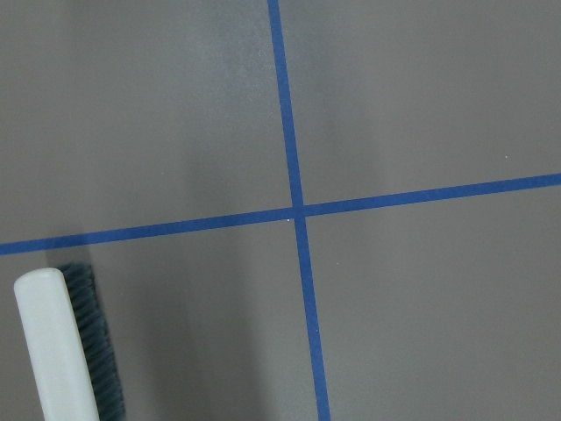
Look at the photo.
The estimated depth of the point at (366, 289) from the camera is 13.7 in.
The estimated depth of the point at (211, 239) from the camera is 13.9 in.
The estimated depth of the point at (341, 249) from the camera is 13.8 in.
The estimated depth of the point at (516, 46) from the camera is 14.0 in.
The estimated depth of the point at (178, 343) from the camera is 13.7 in.
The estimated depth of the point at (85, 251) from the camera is 14.0 in.
